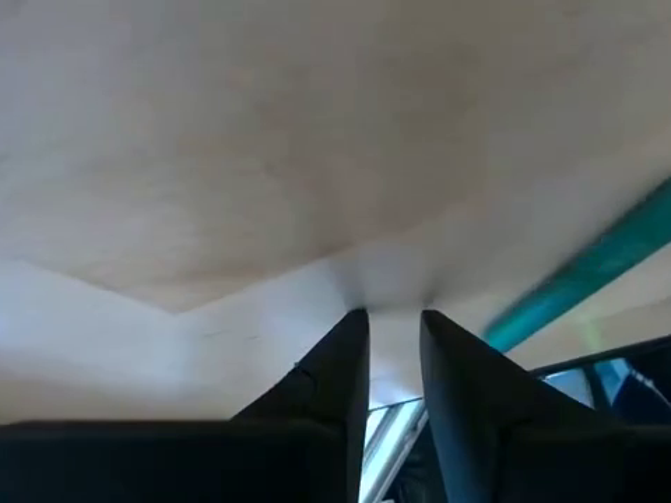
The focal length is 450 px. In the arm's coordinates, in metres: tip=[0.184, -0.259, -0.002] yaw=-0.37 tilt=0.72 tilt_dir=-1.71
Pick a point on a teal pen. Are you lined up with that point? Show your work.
Teal pen: at (605, 259)
Going straight down, the gripper lands at: (393, 310)
Gap right in the image ≈ 0.046 m
Gap up in the image ≈ 0.017 m
Image right, in the arm's axes = (cos(yaw), sin(yaw)) = (cos(-0.37), sin(-0.37)) = (0.932, -0.362)
Image up, in the arm's axes = (-sin(yaw), cos(yaw)) = (0.362, 0.932)
Move = gap right × image right + gap up × image up = 0.046 × (0.932, -0.362) + 0.017 × (0.362, 0.932) = (0.049, -0.001) m
New position = tip + move = (0.184, -0.259) + (0.049, -0.001) = (0.233, -0.260) m
Distance to move = √(0.049² + (-0.001)²) = 0.049 m
Lined up (within 0.02 m)? 0.049 ≥ 0.02, so no
